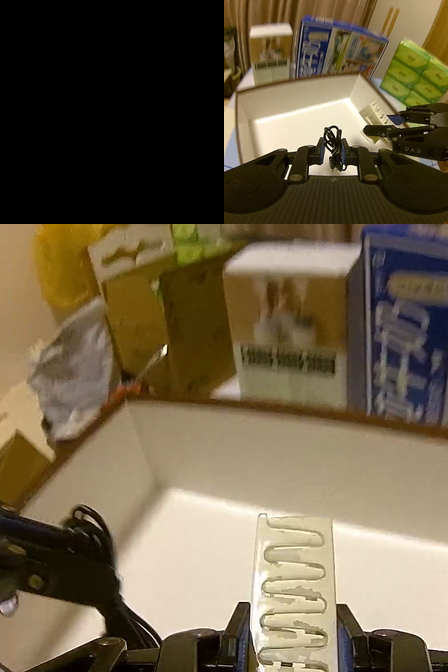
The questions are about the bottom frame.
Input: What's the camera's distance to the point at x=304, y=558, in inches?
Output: 5.1 in
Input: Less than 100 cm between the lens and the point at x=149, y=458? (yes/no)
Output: yes
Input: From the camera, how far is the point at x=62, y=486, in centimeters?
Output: 32.2 cm
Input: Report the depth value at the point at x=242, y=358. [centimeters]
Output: 47.8 cm
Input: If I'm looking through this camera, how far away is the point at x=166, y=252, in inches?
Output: 53.7 in
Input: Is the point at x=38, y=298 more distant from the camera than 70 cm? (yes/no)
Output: yes
